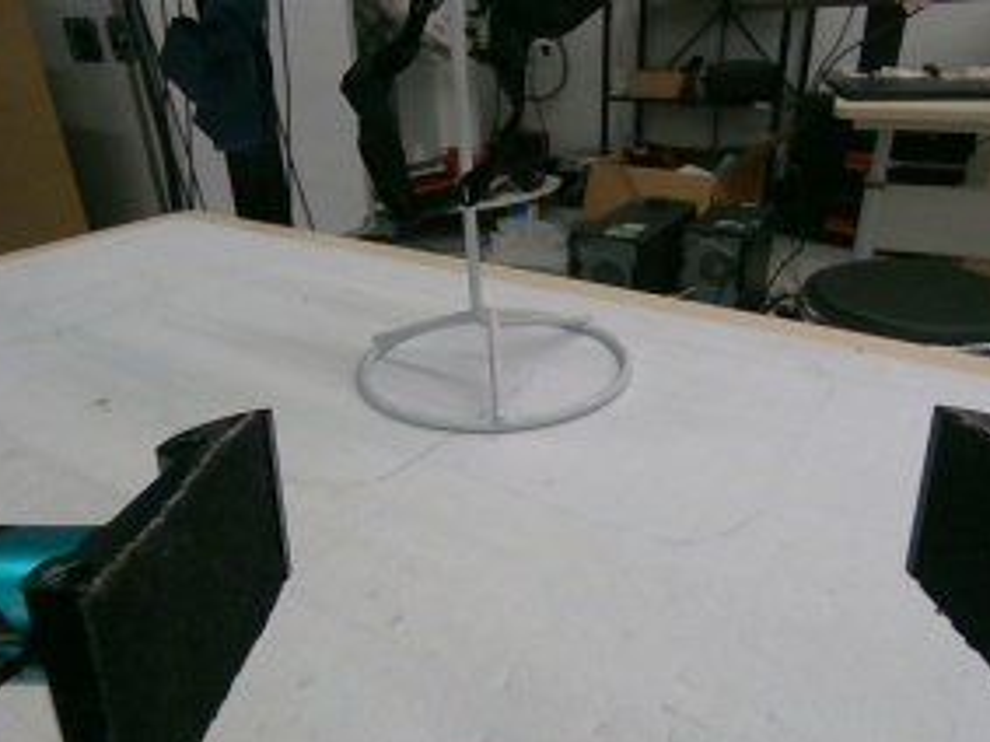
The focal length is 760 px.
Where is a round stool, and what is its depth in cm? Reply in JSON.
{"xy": [928, 302], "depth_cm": 106.5}
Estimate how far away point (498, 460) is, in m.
0.32
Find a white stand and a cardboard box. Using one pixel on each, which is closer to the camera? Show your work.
White stand: at (488, 421), depth ≈ 33.9 cm
Cardboard box: at (704, 176), depth ≈ 247.9 cm
Compare the depths: 33.9 < 247.9
Closer to the camera: white stand
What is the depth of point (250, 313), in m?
0.47
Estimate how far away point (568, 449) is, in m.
0.32
